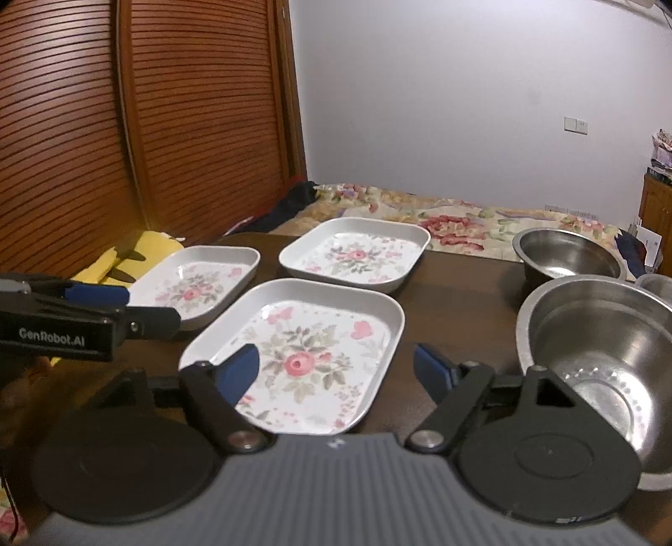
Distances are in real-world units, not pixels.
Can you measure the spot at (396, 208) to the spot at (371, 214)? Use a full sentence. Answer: The distance separating the spot at (396, 208) and the spot at (371, 214) is roughly 0.5 feet.
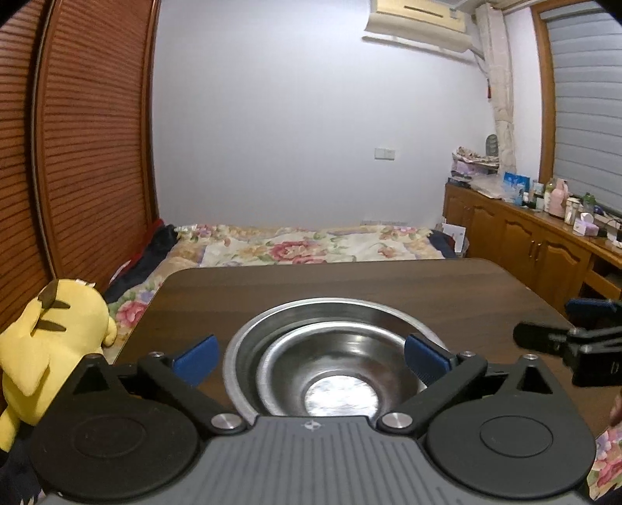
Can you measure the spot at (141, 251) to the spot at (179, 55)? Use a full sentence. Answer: The distance separating the spot at (141, 251) and the spot at (179, 55) is roughly 5.7 feet.
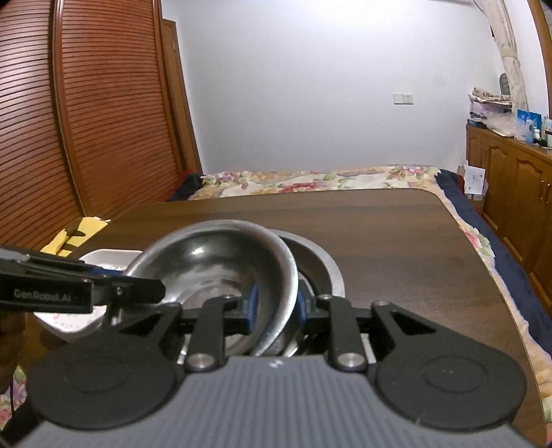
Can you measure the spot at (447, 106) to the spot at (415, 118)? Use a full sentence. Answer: The distance separating the spot at (447, 106) and the spot at (415, 118) is roughly 1.1 feet.
